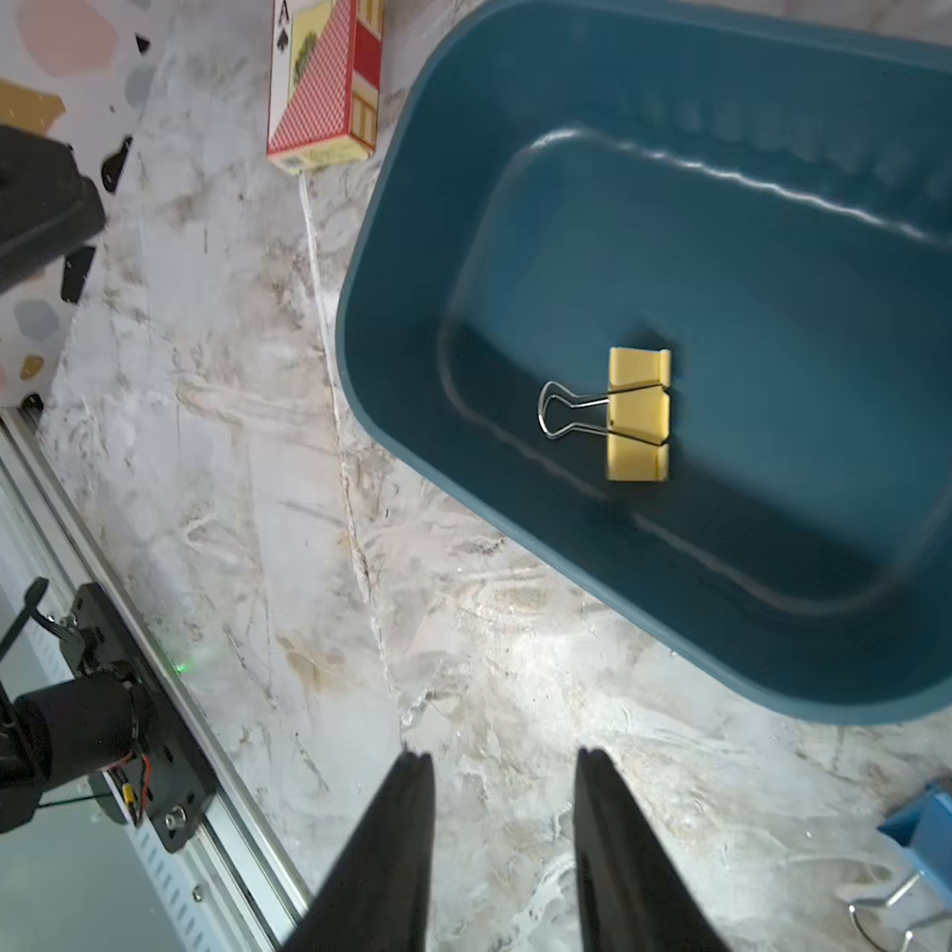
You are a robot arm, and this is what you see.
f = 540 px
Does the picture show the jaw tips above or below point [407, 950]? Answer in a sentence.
In the picture, the jaw tips are above point [407, 950].
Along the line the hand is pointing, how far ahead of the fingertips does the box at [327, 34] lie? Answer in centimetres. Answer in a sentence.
I'd say 29.7 cm.
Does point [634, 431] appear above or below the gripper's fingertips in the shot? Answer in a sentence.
Point [634, 431] appears above the gripper's fingertips in the shot.
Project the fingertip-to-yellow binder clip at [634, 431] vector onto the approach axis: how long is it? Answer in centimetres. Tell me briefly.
Looks like 14.0 cm.
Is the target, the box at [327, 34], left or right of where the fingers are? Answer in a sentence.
The answer is left.
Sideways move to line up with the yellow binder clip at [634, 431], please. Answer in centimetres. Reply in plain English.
5.1 cm to the right to line up with the yellow binder clip at [634, 431].
